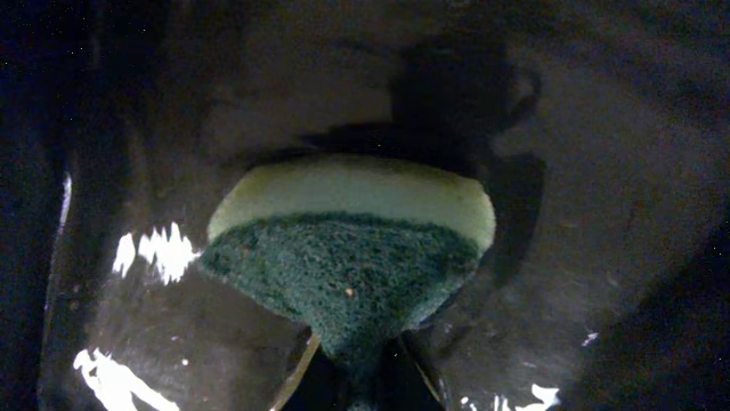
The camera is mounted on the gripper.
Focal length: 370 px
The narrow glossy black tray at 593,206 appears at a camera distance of 0.082 m.
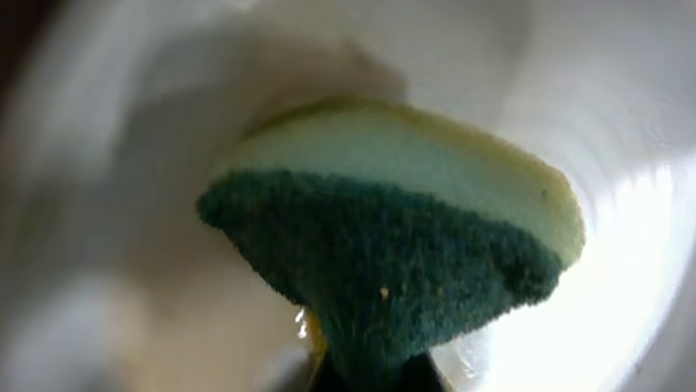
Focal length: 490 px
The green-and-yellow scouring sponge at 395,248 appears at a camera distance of 0.076 m.
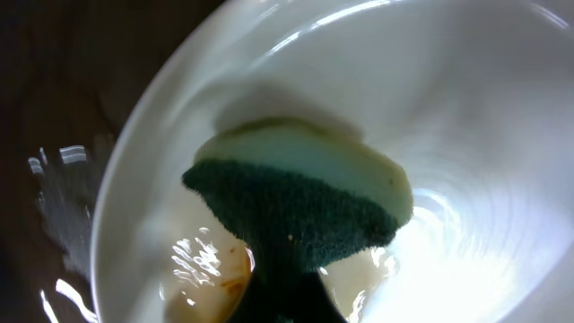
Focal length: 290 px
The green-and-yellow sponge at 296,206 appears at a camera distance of 0.073 m.
